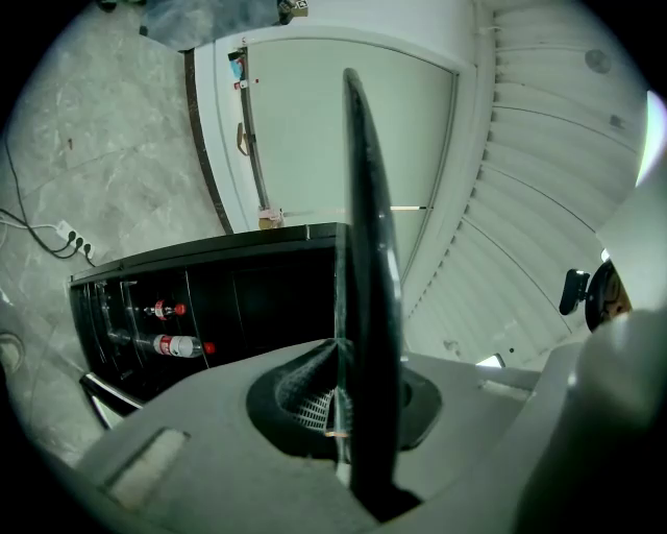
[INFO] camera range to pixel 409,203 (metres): 1.79
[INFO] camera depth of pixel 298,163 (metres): 1.33
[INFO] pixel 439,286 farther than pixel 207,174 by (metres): 1.26
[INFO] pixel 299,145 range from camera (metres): 1.22
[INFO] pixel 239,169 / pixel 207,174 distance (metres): 0.28
